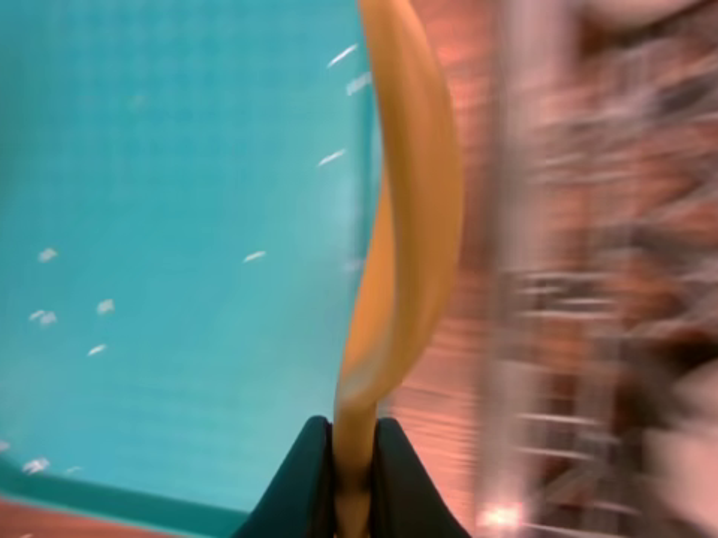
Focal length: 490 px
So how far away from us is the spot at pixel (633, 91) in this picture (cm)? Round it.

Along the camera's viewing axis, the spot at pixel (633, 91) is 21 centimeters out.

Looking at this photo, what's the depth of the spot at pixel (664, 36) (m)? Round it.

The spot at pixel (664, 36) appears at a camera distance of 0.20 meters.

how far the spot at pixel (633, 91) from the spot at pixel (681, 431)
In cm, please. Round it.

In the real scene, the spot at pixel (633, 91) and the spot at pixel (681, 431) are separated by 16 centimeters, point to point.

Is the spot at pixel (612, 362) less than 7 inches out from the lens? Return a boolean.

false

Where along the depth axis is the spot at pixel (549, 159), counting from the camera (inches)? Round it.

The spot at pixel (549, 159) is at a depth of 9 inches.

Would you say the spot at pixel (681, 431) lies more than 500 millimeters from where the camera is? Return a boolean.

false

